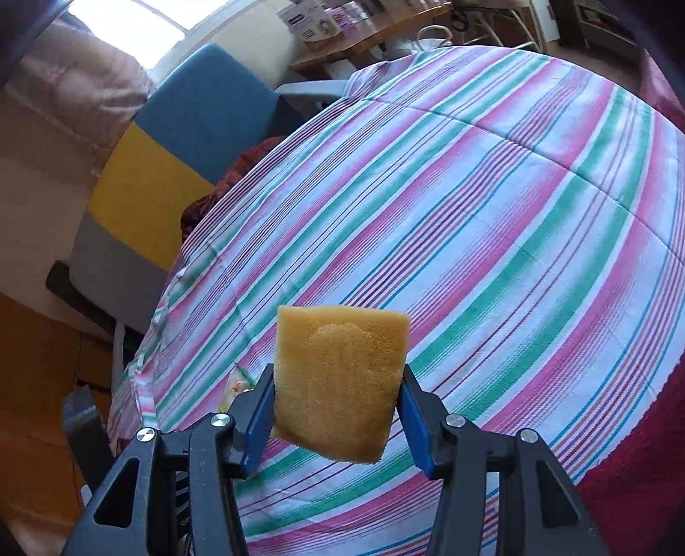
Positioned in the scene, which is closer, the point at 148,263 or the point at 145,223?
the point at 145,223

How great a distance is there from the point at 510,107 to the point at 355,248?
0.800ft

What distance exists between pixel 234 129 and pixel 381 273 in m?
0.80

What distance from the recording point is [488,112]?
0.644 feet

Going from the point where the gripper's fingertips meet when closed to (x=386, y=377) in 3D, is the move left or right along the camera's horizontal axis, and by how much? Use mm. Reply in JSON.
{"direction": "right", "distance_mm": 19}

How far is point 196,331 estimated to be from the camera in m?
0.34

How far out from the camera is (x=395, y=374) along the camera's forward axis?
9.9cm

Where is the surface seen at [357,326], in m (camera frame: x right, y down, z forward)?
(0.008, 0.011, 0.103)

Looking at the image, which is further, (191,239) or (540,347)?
(191,239)

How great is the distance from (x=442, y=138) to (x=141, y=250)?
39.90 inches

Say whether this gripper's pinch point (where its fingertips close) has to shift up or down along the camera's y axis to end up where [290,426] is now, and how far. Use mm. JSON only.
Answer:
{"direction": "down", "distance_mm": 19}

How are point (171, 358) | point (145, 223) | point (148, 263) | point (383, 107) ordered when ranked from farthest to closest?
point (148, 263), point (145, 223), point (171, 358), point (383, 107)

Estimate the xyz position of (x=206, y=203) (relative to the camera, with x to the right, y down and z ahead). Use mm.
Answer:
(-315, -230, 552)

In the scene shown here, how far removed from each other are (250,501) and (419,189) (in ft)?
1.09

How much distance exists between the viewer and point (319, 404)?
0.330 ft

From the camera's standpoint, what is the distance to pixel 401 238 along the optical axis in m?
0.21

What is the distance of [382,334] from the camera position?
101mm

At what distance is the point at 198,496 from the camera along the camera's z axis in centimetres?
4.2

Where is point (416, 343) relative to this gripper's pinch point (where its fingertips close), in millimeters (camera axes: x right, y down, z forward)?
(53, -7, 40)

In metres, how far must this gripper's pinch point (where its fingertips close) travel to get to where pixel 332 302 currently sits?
0.10

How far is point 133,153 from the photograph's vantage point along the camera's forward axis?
0.58m

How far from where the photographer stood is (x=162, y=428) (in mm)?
317

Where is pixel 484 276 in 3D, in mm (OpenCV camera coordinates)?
(100, -15, 157)

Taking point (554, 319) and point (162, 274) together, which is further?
point (162, 274)

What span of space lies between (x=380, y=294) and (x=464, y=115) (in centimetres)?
22.8

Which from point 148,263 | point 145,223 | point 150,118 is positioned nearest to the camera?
point 150,118

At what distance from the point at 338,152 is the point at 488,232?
0.23 m
